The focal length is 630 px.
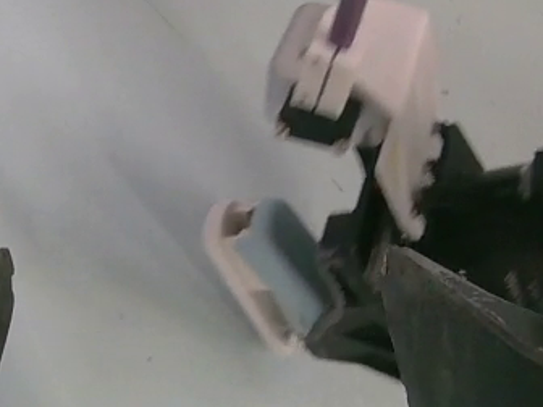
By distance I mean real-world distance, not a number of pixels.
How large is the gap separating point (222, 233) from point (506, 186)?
12.4 centimetres

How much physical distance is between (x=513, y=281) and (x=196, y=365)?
0.576 ft

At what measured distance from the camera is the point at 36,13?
353 mm

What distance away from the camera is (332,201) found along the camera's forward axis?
381 millimetres

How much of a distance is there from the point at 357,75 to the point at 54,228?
0.207 m

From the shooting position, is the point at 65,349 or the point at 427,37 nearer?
the point at 427,37

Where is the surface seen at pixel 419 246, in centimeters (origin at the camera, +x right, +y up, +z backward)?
(5.1, -1.5, -22.8)

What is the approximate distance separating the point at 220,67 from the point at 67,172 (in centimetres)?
11.3

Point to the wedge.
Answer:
(267,267)

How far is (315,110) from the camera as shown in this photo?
0.636ft

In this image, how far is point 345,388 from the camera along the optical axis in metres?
0.357

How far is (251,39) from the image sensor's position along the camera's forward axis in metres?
0.391

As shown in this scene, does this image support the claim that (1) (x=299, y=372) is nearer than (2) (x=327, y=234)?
No

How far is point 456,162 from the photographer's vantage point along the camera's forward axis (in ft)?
0.789

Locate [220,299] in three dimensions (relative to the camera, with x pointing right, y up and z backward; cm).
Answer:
(-2.9, -5.2, -34.7)

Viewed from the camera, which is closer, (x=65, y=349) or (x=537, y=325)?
(x=537, y=325)

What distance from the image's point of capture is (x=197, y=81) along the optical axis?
0.373m

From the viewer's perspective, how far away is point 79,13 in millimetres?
361
